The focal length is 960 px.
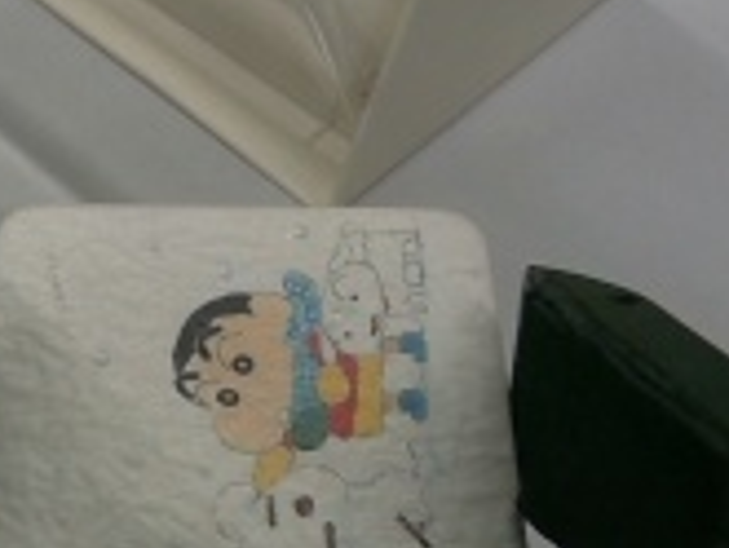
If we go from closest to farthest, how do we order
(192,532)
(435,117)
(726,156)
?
(192,532) < (435,117) < (726,156)

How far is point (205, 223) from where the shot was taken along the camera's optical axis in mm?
95

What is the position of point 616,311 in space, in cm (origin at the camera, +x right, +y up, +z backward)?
(2.1, -0.3, -8.9)

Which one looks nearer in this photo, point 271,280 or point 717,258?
point 271,280

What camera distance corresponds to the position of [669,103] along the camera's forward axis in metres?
0.260

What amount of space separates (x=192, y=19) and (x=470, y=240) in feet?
0.561

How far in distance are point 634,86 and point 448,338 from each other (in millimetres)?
186

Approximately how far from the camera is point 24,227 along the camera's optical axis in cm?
9.3

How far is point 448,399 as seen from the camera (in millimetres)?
92

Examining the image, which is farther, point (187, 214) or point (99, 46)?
point (99, 46)

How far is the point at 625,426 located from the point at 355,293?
1.06 inches

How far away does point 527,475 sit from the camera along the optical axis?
0.093 m

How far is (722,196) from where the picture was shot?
24.4 centimetres

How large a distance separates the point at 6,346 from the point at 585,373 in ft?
0.170

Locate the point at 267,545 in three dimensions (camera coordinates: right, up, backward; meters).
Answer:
(-0.009, -0.024, -0.084)

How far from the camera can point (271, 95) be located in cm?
23.6

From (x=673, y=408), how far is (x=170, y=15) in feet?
0.665

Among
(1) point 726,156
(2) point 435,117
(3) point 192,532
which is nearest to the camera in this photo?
(3) point 192,532

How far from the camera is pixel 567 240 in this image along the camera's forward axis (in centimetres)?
22.8

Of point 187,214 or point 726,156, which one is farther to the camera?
point 726,156

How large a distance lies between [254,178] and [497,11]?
0.064 m

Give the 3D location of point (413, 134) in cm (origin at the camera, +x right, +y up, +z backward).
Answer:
(1.0, 3.2, -22.5)

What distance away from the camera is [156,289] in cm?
9.2
